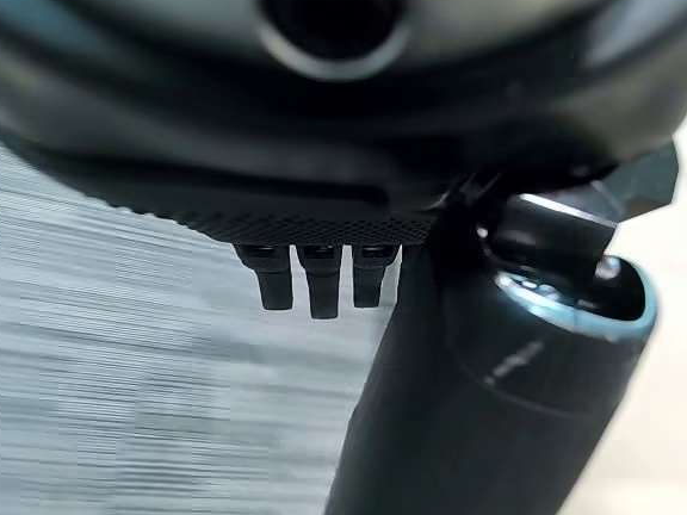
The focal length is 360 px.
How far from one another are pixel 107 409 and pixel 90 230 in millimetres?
271

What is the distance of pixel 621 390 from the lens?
0.060 metres

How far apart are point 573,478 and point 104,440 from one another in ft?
1.951

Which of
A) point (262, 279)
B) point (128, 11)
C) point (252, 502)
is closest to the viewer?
point (128, 11)

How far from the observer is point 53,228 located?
0.574m

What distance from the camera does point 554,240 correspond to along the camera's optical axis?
0.060 m

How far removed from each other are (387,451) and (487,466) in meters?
0.022

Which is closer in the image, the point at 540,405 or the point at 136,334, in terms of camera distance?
the point at 540,405

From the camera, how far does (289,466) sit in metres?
0.514

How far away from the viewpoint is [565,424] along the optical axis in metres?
0.060

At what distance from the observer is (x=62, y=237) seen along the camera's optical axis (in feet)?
1.877

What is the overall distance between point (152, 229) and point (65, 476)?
14.19 inches

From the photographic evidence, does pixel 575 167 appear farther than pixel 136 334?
No

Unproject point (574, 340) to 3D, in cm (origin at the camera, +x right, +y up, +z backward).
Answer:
(3.7, -1.3, -5.5)

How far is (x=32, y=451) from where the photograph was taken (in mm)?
473

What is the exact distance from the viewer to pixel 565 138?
55mm

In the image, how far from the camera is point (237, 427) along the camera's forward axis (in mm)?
522

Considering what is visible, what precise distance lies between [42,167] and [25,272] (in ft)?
2.092

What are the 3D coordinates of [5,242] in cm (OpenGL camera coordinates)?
(-49.4, 2.0, -55.4)

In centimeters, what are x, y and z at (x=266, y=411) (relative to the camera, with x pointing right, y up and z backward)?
(-11.6, -23.3, -53.6)

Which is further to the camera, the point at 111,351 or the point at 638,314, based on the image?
the point at 111,351

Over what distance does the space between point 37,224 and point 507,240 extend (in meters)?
0.707

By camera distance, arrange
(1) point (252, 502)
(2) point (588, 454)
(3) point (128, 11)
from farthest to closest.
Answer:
(1) point (252, 502) > (2) point (588, 454) > (3) point (128, 11)
